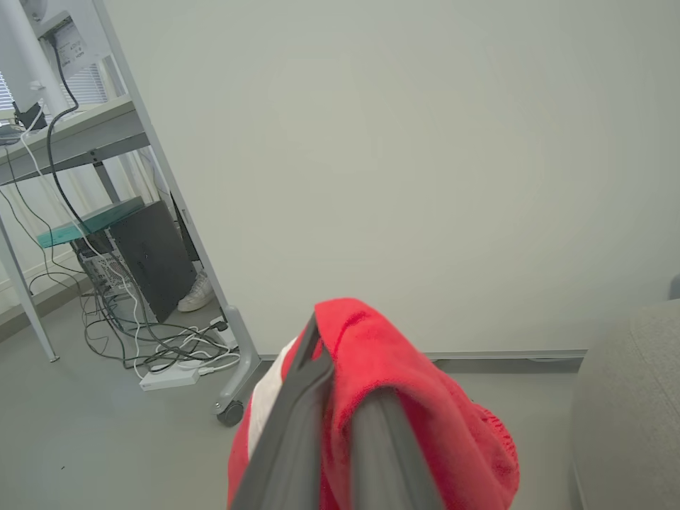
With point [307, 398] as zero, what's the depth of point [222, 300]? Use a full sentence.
The front-to-back separation from point [307, 398] back to point [222, 300] is 82.6 centimetres.
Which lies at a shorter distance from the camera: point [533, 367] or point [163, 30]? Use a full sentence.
For point [533, 367] versus point [163, 30], closer to the camera is point [163, 30].
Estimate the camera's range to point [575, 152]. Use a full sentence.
The range from the camera to point [575, 152] is 56.8 centimetres.
